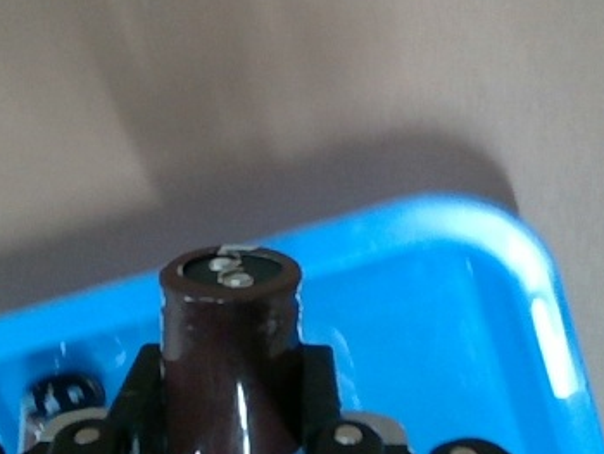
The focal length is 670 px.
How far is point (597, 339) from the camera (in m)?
0.23
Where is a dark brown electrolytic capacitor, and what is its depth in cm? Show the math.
Position in the image: (228, 380)
Opposite edges: (166, 403), (280, 403)
Apparent span = 280 - 166 = 114 px
True span ≈ 2.4 cm
Distance from the camera = focal length * true span / apparent span = 670 * 2.4 / 114 = 14.1 cm
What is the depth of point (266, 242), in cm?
20.0
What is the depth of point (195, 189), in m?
0.23
